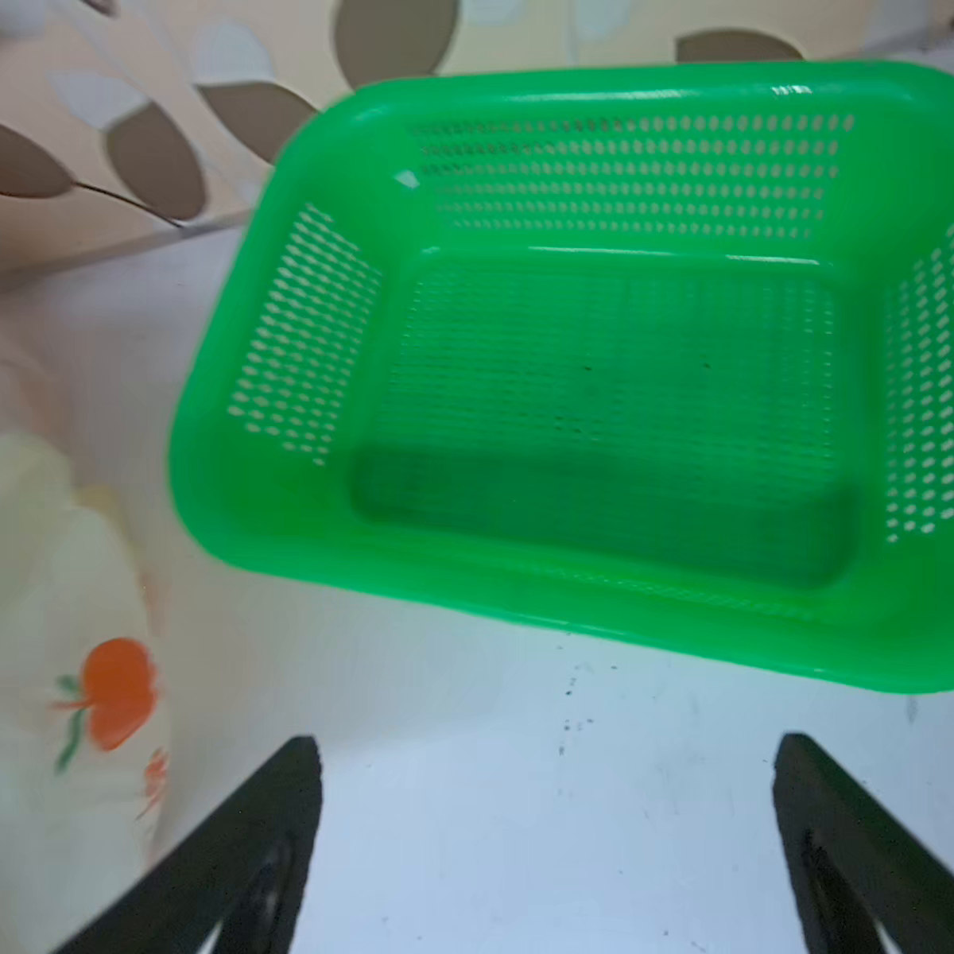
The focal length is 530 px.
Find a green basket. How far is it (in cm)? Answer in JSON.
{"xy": [631, 366], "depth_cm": 33.4}
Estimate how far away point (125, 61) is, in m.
0.35
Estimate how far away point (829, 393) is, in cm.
30.1
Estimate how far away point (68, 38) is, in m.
0.34
